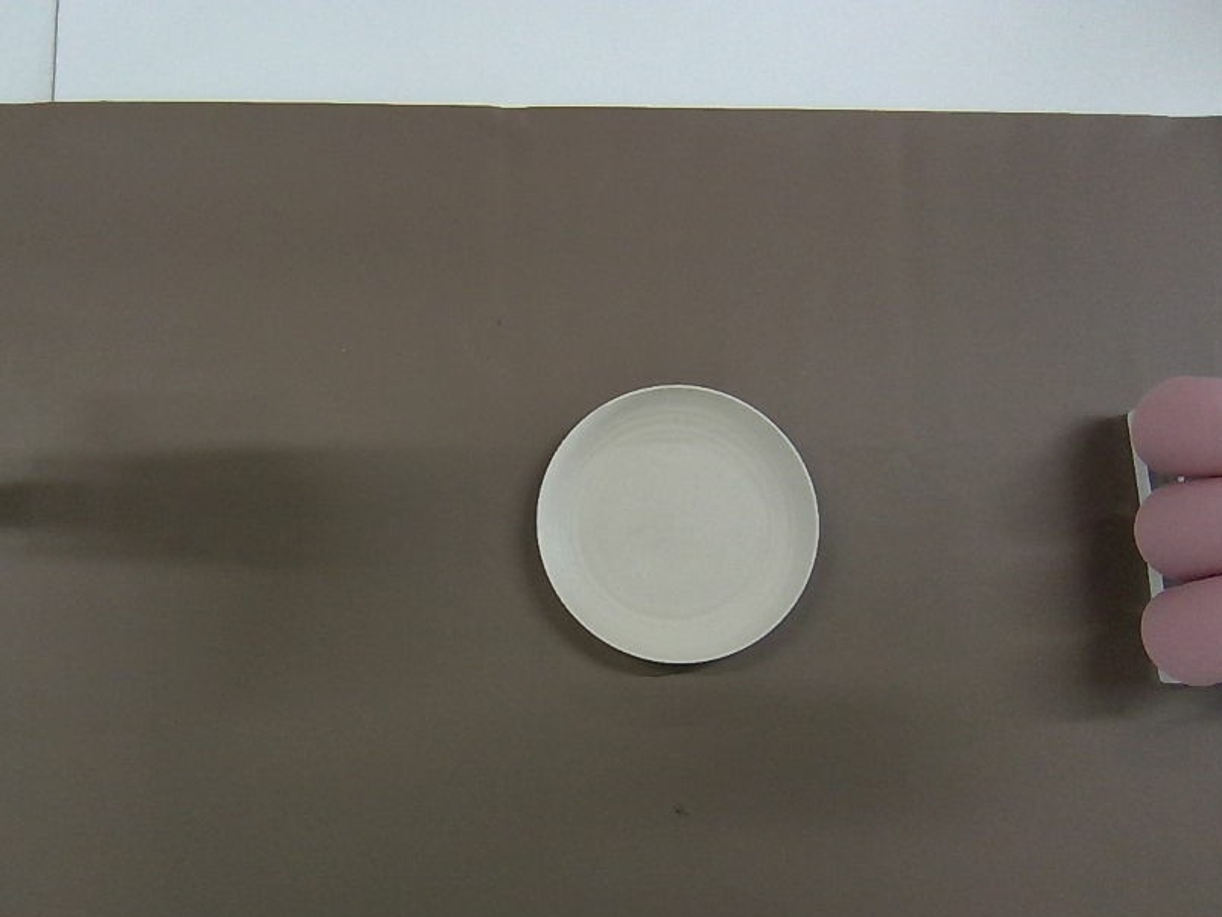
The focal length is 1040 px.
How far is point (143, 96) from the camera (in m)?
0.898
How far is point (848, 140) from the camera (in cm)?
89.4
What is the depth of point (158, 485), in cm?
87.2
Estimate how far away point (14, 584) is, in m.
0.847
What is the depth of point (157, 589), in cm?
85.3
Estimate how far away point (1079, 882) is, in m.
0.826
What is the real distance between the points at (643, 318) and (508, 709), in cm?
34.7
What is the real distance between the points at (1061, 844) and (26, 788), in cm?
82.9
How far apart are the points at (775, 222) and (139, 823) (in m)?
0.727
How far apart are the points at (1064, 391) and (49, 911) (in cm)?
92.9
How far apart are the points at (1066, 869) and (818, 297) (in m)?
0.505
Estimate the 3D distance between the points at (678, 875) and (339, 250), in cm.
58.8
